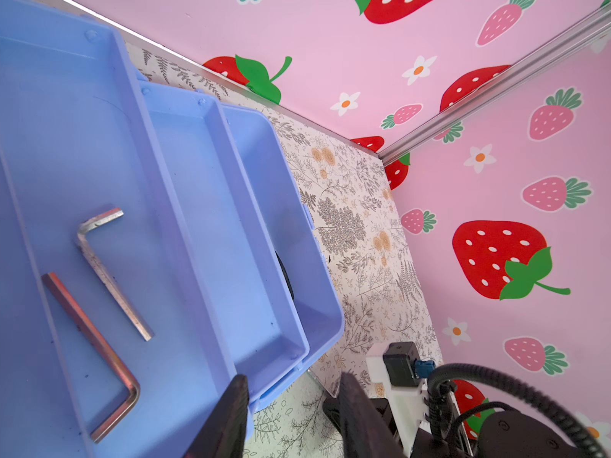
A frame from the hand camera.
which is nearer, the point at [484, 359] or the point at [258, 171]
The point at [258, 171].

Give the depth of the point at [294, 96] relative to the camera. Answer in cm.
50.4 cm.

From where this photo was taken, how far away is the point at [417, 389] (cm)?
24.0 cm.

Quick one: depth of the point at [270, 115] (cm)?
45.2 cm.

